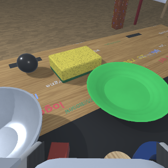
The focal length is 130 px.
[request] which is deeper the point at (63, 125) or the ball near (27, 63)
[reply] I'd go with the ball near (27, 63).
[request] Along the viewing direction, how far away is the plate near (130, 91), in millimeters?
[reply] About 277 mm.
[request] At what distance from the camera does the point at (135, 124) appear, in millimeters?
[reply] Approximately 224 mm.
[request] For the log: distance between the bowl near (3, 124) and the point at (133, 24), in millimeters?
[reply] Estimated: 2682 mm.
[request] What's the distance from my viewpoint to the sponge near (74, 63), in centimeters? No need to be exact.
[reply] It's roughly 30 cm from the lens.
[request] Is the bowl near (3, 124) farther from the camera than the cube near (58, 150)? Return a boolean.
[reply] True
